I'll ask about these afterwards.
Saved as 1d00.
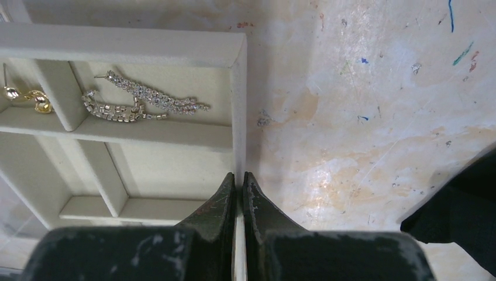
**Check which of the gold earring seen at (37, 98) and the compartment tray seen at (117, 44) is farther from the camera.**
gold earring

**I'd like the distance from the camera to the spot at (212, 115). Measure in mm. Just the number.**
131

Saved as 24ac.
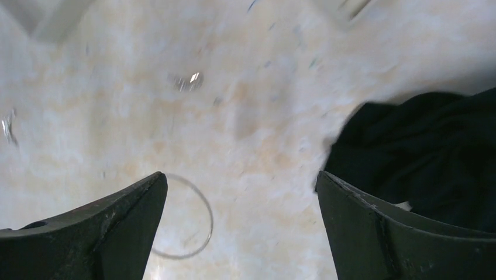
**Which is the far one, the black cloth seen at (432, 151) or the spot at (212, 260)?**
spot at (212, 260)

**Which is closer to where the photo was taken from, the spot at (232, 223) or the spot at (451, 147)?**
spot at (451, 147)

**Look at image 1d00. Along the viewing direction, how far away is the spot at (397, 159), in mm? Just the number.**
159

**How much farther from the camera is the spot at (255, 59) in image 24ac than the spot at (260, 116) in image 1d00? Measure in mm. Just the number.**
100

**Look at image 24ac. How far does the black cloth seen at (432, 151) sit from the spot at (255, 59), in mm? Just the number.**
175

